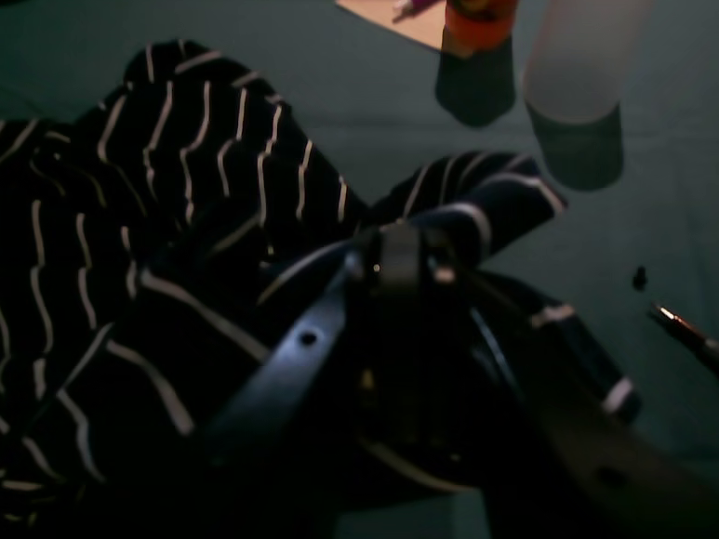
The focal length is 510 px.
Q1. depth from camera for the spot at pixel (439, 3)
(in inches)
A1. 18.6 inches or so.

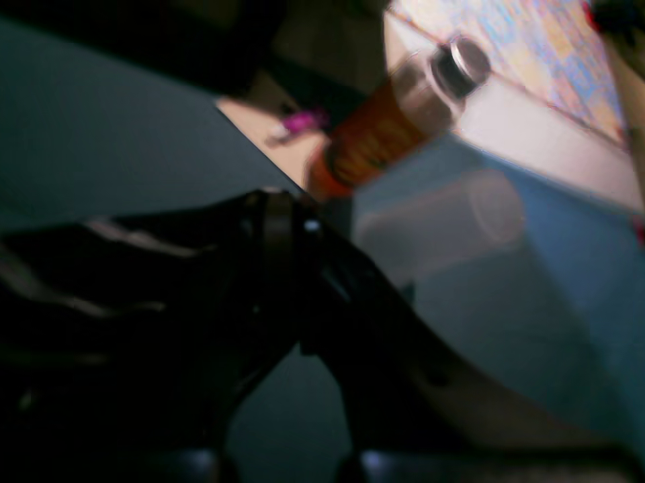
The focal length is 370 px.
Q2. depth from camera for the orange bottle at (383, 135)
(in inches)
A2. 11.5 inches or so.

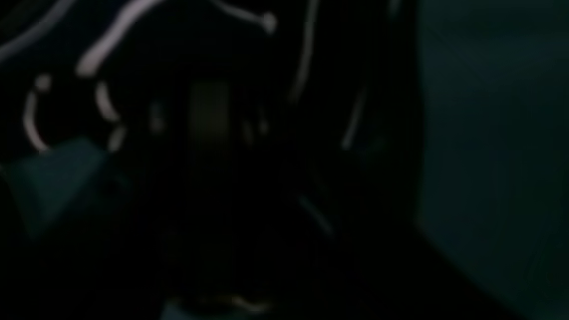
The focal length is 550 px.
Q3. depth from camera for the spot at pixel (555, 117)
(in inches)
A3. 6.9 inches or so.

